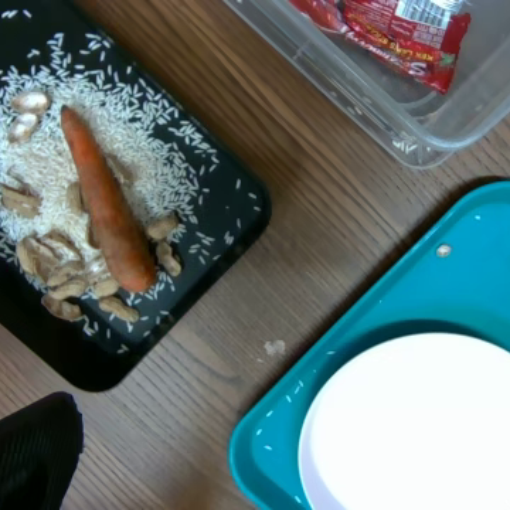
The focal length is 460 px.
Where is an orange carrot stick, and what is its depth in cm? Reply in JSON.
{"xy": [128, 259], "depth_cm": 30.0}
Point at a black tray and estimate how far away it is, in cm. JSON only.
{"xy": [94, 360], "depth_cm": 33.1}
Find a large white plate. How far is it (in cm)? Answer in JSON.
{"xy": [411, 424], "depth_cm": 33.3}
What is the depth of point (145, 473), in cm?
35.8
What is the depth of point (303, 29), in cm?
28.5
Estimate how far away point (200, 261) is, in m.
0.324
